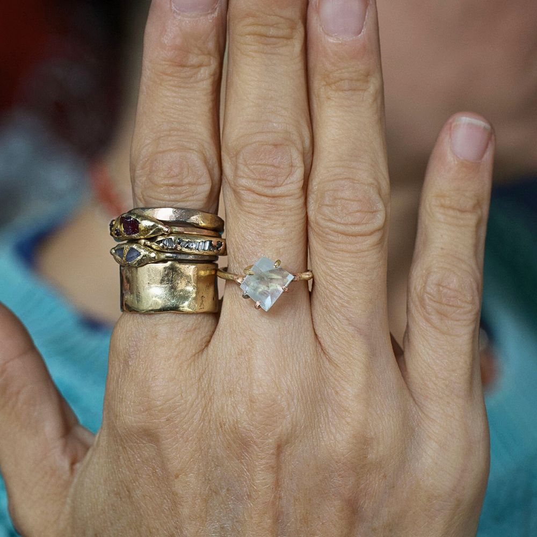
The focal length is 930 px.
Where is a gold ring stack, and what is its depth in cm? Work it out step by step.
Location: (168, 259)
Edges: (117, 217), (217, 300)
Size in the image = √((217 - 117)² + (300 - 217)²) = 130 px
Physical size ≈ 2.6 cm
Depth = focal length · physical size / size in the image = 930 · 2.6 / 130 = 18.6 cm
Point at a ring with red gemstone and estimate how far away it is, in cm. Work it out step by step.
Location: (159, 227)
Edges: (109, 226), (222, 224)
Size in the image = √((222 - 109)² + (226 - 224)²) = 113 px
Physical size ≈ 2.2 cm
Depth = focal length · physical size / size in the image = 930 · 2.2 / 113 = 18.1 cm
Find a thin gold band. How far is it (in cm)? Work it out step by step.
Location: (242, 276)
Edges: (216, 275), (312, 276)
Size in the image = √((312 - 216)² + (276 - 275)²) = 96 px
Physical size ≈ 1.9 cm
Depth = focal length · physical size / size in the image = 930 · 1.9 / 96 = 18.4 cm
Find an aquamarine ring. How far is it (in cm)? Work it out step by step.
Location: (264, 282)
Edges: (218, 276), (312, 278)
Size in the image = √((312 - 218)² + (278 - 276)²) = 94 px
Physical size ≈ 1.9 cm
Depth = focal length · physical size / size in the image = 930 · 1.9 / 94 = 18.8 cm
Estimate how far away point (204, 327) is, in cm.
19.4
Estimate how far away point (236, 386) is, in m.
0.189
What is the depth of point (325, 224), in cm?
19.0
